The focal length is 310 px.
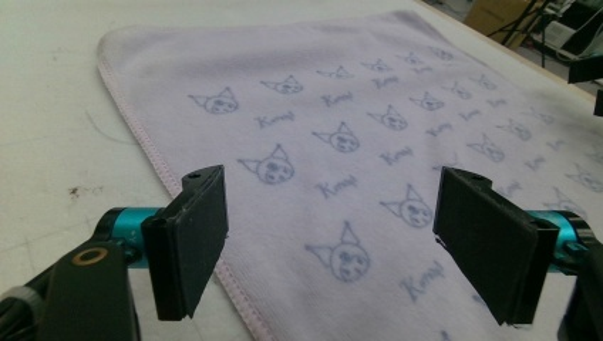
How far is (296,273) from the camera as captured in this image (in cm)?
13.2

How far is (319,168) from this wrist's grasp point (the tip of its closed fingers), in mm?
65

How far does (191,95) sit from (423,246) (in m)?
0.163

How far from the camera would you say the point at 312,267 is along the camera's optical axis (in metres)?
0.135

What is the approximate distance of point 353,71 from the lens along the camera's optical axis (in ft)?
0.882

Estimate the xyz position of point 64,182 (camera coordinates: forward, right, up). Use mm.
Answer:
(135, -105, -5)

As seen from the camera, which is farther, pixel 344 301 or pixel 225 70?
pixel 225 70

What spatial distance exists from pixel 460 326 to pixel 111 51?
25.9 centimetres

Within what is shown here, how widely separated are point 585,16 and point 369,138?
351.6 centimetres

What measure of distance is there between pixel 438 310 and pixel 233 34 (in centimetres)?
25.0

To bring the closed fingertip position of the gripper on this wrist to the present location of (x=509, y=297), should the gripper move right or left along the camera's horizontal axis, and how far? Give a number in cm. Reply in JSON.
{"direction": "right", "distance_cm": 3.6}

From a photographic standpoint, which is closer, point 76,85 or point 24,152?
point 24,152

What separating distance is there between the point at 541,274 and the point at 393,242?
0.301 ft

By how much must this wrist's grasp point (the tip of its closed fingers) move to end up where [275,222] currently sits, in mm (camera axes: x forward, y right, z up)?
(33, -22, -17)

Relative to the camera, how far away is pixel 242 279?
4.91 inches

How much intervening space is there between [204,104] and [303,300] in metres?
0.132

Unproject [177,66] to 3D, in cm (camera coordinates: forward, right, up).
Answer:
(21.5, -8.7, 7.3)

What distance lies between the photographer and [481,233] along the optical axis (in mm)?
79

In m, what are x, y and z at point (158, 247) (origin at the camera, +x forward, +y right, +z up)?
(0.064, -0.030, -0.016)

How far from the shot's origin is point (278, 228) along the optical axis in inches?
5.70

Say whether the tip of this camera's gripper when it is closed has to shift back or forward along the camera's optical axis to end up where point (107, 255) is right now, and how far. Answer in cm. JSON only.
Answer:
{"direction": "back", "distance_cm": 5.2}

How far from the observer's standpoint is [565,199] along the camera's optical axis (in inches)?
8.33

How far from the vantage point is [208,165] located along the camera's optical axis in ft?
0.527

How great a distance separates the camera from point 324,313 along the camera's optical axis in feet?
0.404

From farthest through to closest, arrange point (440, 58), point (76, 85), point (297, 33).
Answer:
1. point (440, 58)
2. point (297, 33)
3. point (76, 85)

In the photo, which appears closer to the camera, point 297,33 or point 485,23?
point 297,33

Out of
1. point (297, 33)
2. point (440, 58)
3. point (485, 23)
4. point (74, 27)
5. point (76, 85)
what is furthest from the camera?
point (485, 23)
